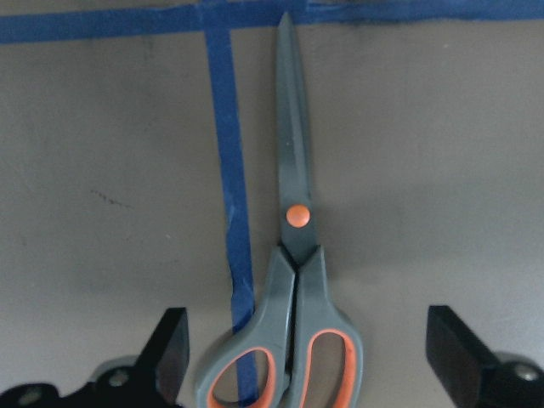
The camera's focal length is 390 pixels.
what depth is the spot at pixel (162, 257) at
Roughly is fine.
17 cm
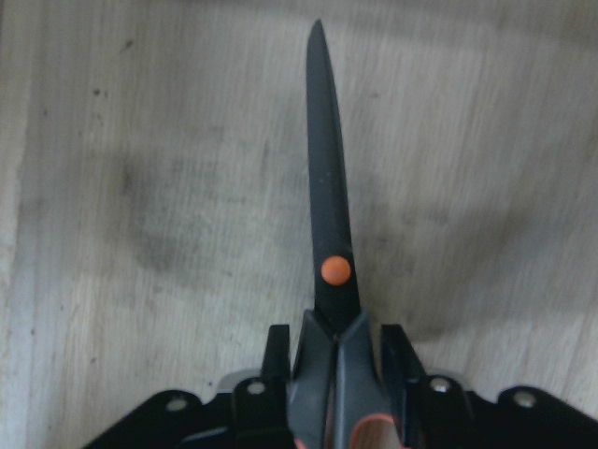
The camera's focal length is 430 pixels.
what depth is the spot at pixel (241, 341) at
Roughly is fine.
16 cm
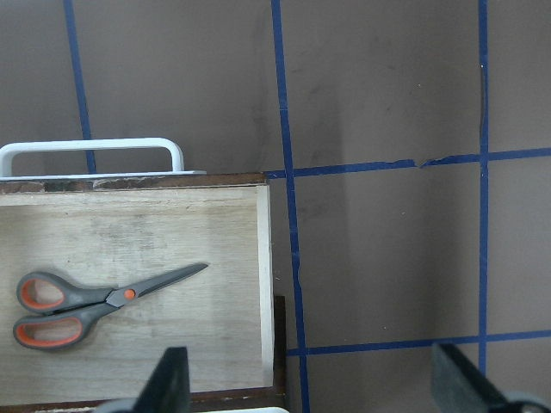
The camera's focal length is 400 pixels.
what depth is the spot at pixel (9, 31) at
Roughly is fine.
47 cm
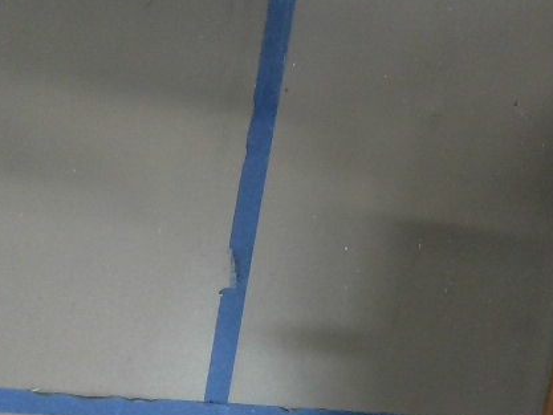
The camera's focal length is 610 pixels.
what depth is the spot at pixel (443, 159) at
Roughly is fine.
26 cm
